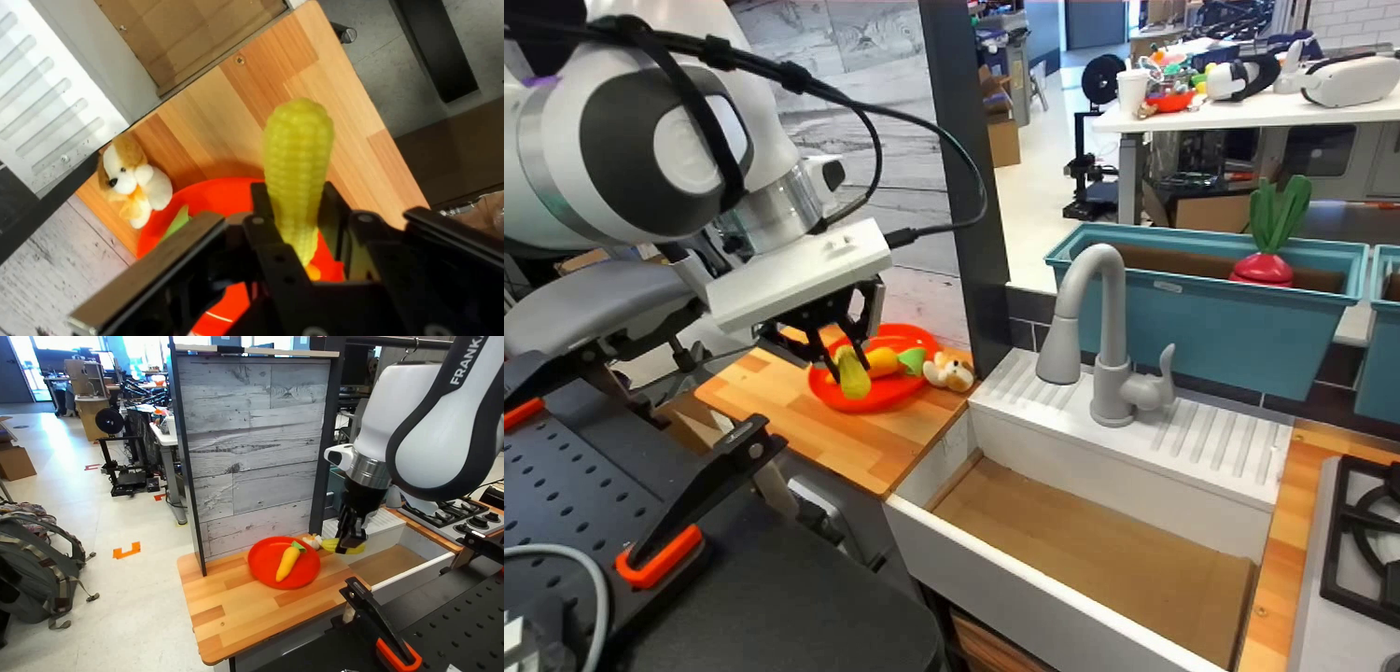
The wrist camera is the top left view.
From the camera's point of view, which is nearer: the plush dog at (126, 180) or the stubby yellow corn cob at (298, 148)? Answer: stubby yellow corn cob
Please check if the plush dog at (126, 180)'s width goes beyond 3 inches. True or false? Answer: false
